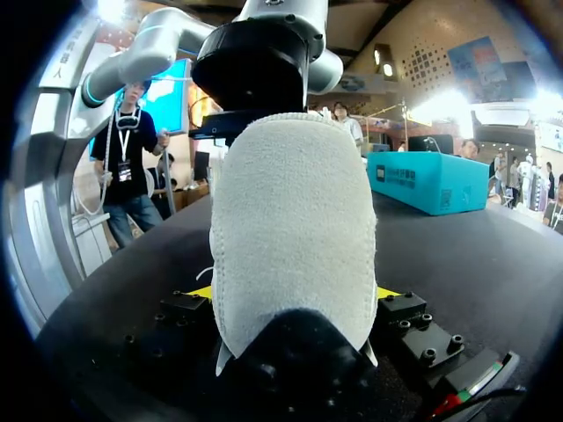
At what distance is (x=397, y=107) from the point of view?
4.674 metres

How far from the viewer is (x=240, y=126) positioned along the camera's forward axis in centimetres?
13.1

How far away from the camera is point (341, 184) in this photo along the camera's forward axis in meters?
0.061

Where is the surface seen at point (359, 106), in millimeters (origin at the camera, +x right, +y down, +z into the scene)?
(2249, -3773, 5285)

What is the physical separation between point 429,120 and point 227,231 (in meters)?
6.667

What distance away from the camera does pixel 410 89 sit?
4.055 metres

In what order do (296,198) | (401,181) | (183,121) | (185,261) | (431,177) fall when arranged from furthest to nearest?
(183,121) → (401,181) → (431,177) → (185,261) → (296,198)

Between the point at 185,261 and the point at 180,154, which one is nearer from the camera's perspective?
the point at 185,261

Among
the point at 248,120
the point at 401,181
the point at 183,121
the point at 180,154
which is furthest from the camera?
the point at 180,154

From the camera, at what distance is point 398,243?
0.235 meters

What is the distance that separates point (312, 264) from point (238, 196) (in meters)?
0.033

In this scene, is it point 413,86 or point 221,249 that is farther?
point 413,86

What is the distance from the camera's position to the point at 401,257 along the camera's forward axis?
0.199 m

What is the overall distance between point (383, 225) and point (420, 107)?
6446 mm

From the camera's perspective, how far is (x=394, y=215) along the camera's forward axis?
349mm

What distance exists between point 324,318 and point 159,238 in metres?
0.354

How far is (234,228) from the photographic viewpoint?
2.37 inches

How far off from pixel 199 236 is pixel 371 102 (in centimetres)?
678.7

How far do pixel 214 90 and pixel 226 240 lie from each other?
0.351 feet

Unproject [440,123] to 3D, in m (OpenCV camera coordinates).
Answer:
(4.553, -2.892, 3.857)

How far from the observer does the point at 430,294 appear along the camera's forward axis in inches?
5.04

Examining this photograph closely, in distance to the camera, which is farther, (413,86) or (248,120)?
(413,86)

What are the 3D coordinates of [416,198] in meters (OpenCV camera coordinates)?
(0.301, -0.045, 0.382)
